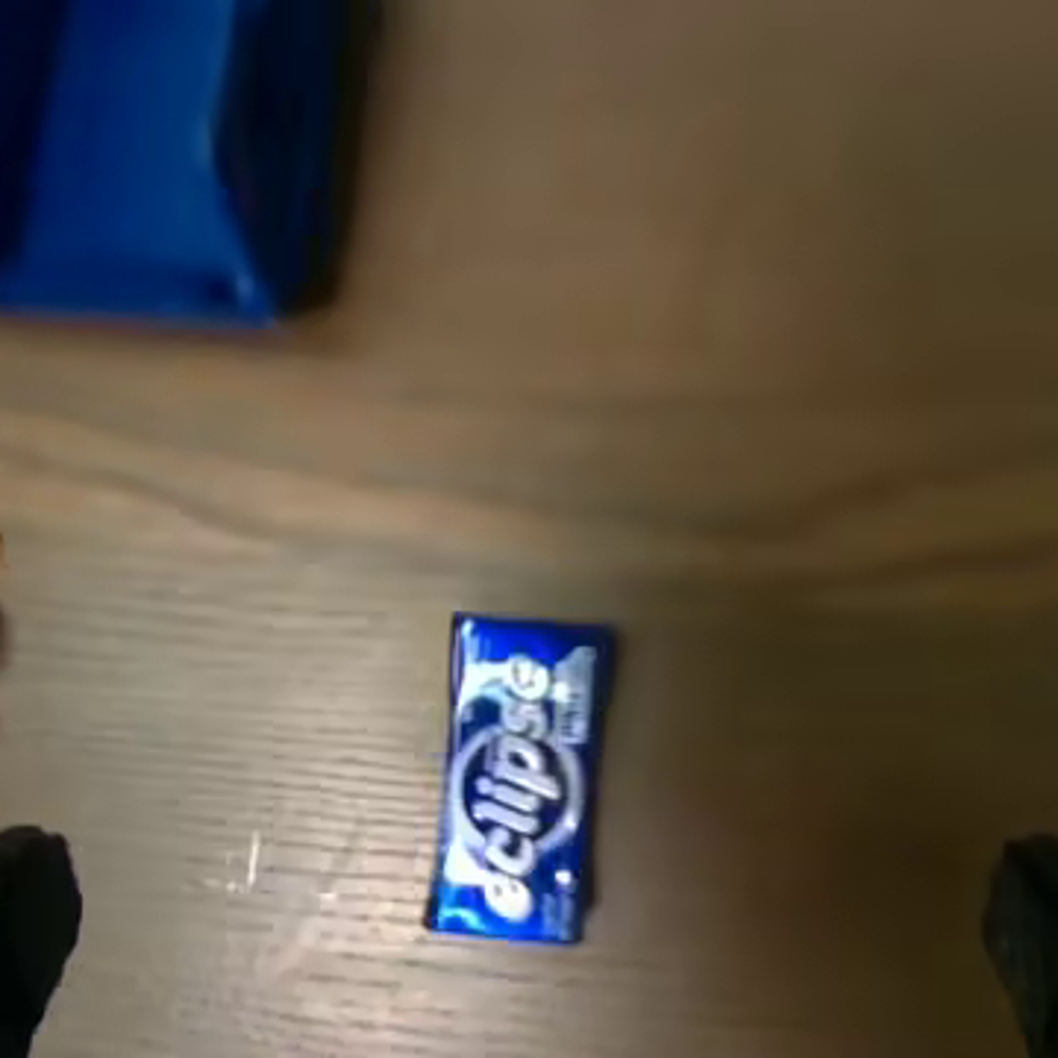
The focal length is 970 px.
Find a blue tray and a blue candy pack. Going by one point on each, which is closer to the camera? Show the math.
Blue tray: at (57, 157), depth ≈ 27.5 cm
Blue candy pack: at (533, 665), depth ≈ 23.5 cm
Comparison: 23.5 < 27.5
Closer: blue candy pack
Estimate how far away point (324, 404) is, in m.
0.268
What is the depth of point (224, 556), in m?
0.263
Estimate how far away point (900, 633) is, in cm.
25.7
